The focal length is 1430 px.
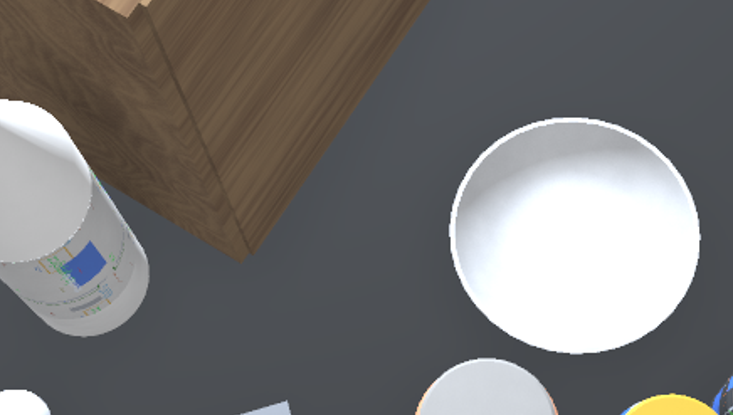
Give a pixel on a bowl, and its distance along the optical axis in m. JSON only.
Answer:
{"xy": [574, 236], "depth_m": 0.892}

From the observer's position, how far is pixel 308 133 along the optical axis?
0.875 m

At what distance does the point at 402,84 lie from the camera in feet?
3.082

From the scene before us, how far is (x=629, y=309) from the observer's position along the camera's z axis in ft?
2.842

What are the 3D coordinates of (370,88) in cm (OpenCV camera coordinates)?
(0.3, -7.8, 94.0)

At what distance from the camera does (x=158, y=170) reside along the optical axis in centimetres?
80.7

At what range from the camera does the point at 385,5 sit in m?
0.880

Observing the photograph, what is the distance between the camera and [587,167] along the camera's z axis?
90.2 centimetres

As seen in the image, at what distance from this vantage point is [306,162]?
0.902 m

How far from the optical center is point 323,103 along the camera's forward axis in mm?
871

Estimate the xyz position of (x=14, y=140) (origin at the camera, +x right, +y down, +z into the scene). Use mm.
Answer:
(-168, -32, 691)
